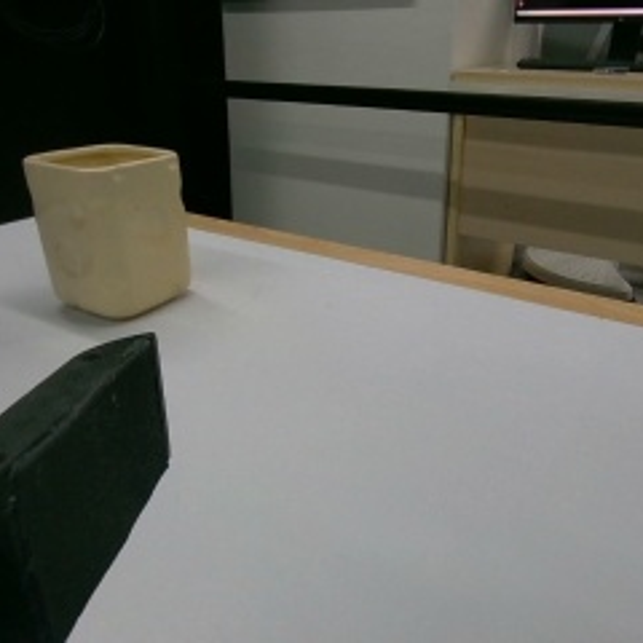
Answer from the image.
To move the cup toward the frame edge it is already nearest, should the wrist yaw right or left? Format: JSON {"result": "right"}
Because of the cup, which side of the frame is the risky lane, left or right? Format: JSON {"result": "left"}
